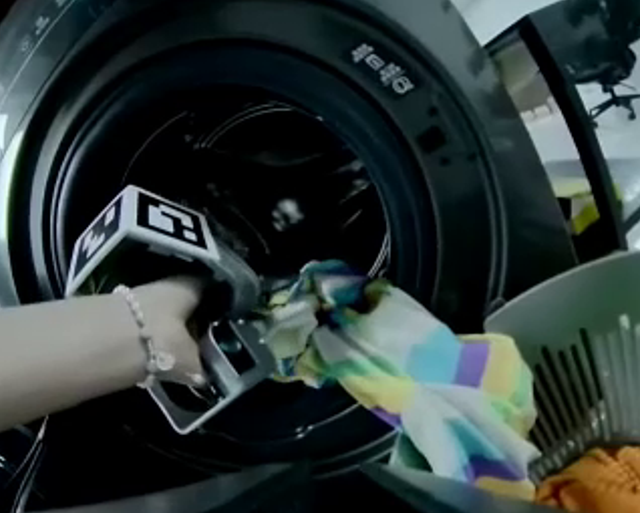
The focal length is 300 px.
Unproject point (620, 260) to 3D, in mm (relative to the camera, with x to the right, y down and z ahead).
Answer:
(239, -8, 181)

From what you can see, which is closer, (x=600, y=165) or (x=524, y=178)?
(x=524, y=178)

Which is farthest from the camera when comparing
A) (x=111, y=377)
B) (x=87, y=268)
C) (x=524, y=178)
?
(x=524, y=178)

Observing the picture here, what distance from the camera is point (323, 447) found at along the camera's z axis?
315 mm

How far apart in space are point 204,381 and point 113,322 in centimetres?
6.8

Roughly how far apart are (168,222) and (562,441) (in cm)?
46.6

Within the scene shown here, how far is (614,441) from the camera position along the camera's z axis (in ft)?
0.761

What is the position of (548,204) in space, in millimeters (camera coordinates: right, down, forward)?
(206, -56, 238)

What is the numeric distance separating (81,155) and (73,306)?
0.552 feet

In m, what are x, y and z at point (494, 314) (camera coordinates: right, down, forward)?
(0.151, 0.047, 0.235)

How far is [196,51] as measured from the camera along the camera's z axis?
218 mm

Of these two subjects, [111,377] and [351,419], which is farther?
[351,419]

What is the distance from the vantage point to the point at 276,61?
0.221m

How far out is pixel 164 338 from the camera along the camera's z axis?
0.545ft

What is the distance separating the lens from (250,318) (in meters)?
0.228

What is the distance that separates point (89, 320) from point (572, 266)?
39.6 centimetres

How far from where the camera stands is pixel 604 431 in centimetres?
23.8

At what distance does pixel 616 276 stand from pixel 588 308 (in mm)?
38

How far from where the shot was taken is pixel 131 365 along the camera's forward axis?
149 millimetres

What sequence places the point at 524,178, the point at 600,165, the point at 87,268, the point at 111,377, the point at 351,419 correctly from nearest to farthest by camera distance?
the point at 111,377 < the point at 87,268 < the point at 524,178 < the point at 351,419 < the point at 600,165

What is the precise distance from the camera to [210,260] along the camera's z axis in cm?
20.3

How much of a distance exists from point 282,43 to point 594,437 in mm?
525

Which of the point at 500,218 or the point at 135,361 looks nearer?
the point at 135,361
